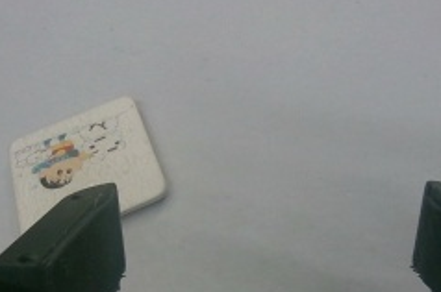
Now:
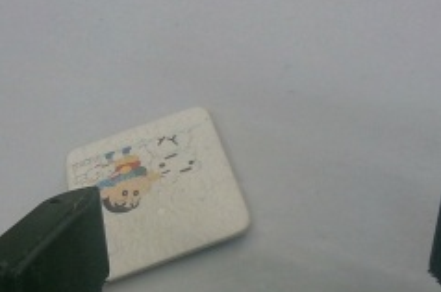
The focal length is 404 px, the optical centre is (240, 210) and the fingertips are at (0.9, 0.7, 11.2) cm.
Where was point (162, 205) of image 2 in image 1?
[91, 180]
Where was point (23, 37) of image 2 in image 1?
out of view
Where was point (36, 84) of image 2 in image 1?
out of view
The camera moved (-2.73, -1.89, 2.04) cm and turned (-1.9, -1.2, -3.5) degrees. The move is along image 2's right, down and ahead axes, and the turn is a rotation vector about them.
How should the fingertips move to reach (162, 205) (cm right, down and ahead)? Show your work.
In image 1: (91, 180)
Lens distortion: small
Corrected for the turn = (91, 180) rotated by (1.9, 1.2, 3.5) degrees = (103, 158)
Shift in x = 103 - 162 = -59 px
Pixels from centre = 103 - 240 = -137 px
Depth = (focal length * move right - pixels from centre * move ahead) / shift = (404 * (-2.73) - (-137) * 2.04) / (-59) = (-1102.92 - (-279.48)) / (-59) = -823.44 / (-59) = 14.0 cm
Right of the camera = (x - centre x) * depth / focal length = (162 - 240) * 14.0 / 404 = -2.7 cm
Down from the camera = (y - centre y) * depth / focal length = (205 - 210) * 14.0 / 404 = -0.2 cm
From the fingertips = (right, down, depth) - fingertips = (-2.7, -0.2, 14.0) - (0.9, 0.7, 11.2) = (-3.6, -0.9, 2.8) cm
Between the fingers? no
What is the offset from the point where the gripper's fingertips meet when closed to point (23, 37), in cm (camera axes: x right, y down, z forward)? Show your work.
In image 1: out of view, so can't triangulate
Depth: about 19.6 cm
Right of the camera = (x - centre x) * depth / focal length = (23 - 240) * 19.6 / 404 = -10.5 cm
Down from the camera = (y - centre y) * depth / focal length = (37 - 210) * 19.6 / 404 = -8.4 cm
From the fingertips = (right, down, depth) - fingertips = (-10.5, -8.4, 19.6) - (0.9, 0.7, 11.2) = (-11.4, -9.1, 8.4) cm
Between the fingers? no
